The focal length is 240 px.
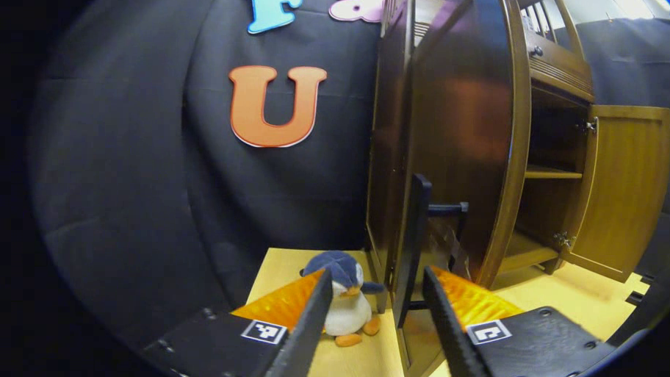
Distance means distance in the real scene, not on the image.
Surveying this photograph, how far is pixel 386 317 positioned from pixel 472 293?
397 mm

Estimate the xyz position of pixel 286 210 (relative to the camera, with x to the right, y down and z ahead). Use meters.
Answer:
(-0.168, 0.086, 0.788)

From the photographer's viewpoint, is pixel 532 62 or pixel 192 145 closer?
pixel 532 62

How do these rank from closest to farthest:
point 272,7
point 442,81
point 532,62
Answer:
point 442,81 → point 532,62 → point 272,7

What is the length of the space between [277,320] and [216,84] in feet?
2.617

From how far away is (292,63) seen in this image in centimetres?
65.4

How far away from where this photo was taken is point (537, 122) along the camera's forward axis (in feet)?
1.666

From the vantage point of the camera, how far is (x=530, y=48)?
0.263 meters

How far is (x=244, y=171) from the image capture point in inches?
29.01

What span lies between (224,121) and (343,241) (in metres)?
0.621

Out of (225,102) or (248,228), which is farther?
(248,228)

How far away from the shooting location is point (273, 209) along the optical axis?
2.568 ft

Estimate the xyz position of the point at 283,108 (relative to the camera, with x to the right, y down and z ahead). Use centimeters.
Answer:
(-17.3, -28.0, 69.4)

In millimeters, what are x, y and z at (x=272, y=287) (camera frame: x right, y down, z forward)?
(-163, 275, 522)

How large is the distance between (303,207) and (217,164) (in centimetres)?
34.0

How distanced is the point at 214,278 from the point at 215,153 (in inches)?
21.31

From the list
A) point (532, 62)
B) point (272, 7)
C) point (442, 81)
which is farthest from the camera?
point (272, 7)

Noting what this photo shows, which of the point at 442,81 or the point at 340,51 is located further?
the point at 340,51

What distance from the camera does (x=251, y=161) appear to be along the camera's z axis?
730 mm

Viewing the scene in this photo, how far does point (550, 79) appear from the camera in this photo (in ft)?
0.903

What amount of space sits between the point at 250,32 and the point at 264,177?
1.868 feet

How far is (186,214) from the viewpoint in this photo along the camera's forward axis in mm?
677

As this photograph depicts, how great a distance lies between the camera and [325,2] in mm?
591
